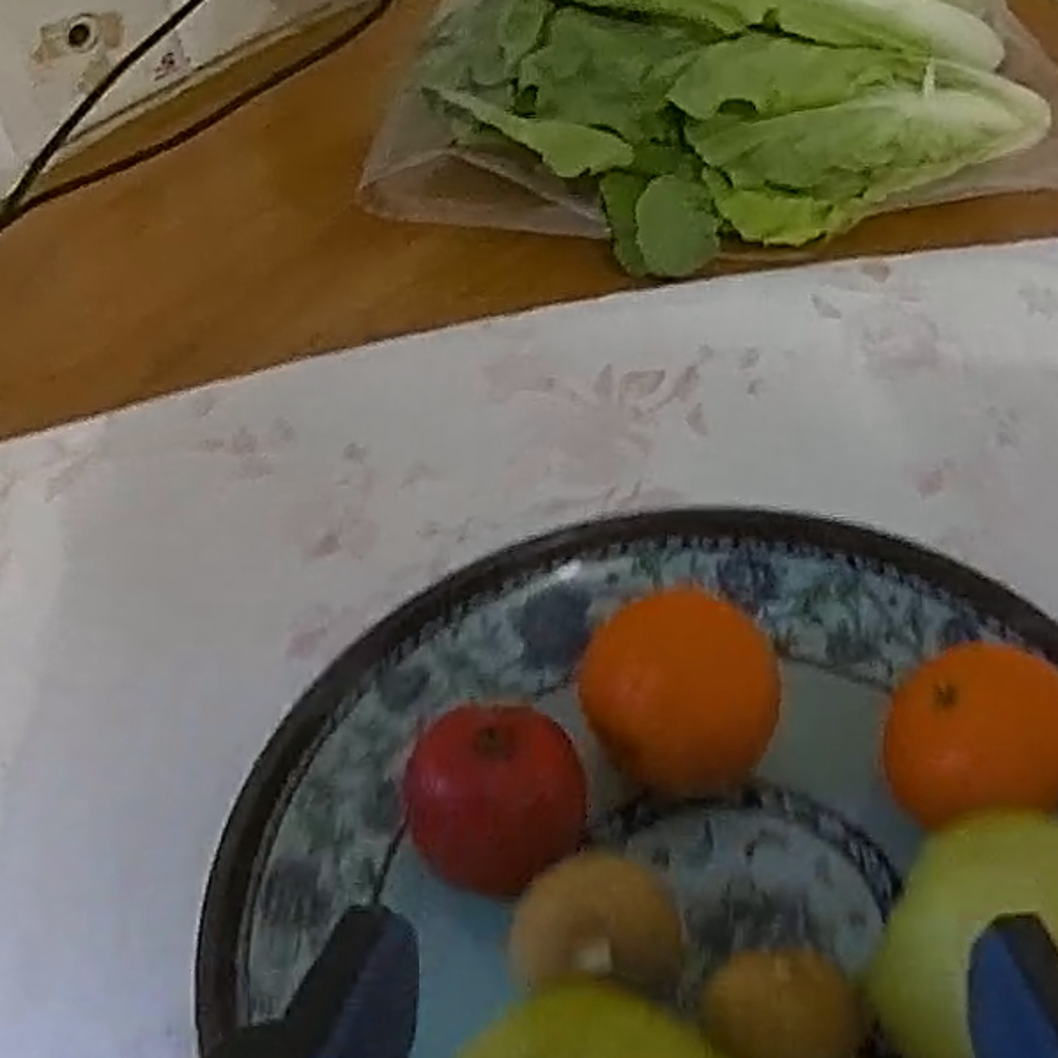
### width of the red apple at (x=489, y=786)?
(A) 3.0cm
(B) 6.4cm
A

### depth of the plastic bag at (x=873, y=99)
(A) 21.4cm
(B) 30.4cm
B

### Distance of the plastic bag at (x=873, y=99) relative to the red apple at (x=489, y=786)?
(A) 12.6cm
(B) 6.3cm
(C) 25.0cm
C

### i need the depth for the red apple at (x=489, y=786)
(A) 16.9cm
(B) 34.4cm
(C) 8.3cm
A

